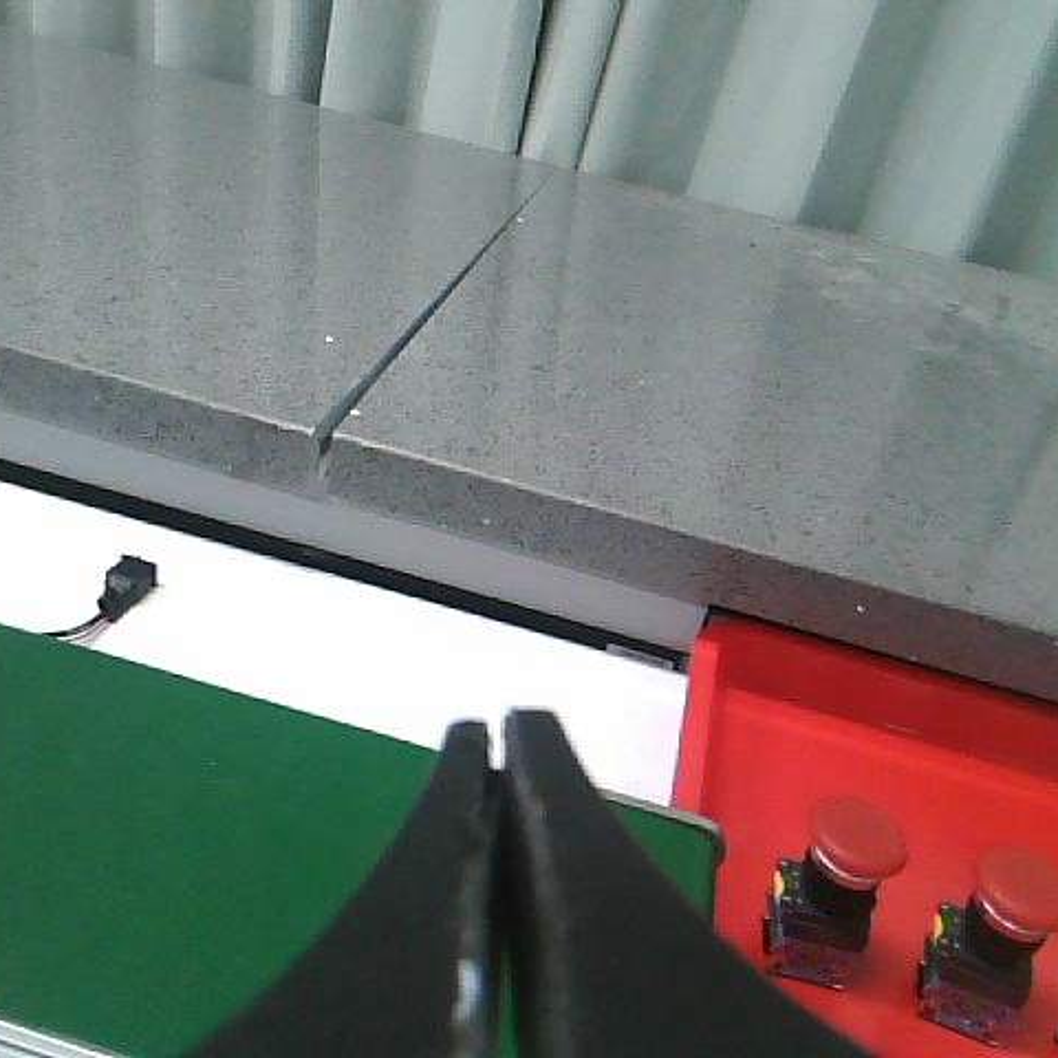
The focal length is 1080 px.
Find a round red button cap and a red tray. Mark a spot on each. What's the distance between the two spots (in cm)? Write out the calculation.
Round red button cap: pixel (860, 838), depth ≈ 41.7 cm
Red tray: pixel (796, 717), depth ≈ 58.5 cm
Gap across the image ≈ 2.6 cm
Depth gap = 58.5 - 41.7 = 16.8 cm
Straight-line distance = sqrt(gap across the image^2 + depth gap^2) = sqrt(2.6^2 + 16.8^2) = 17.0 cm
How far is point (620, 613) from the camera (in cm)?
59.8
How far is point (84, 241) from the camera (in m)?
0.727
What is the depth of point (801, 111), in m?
1.061
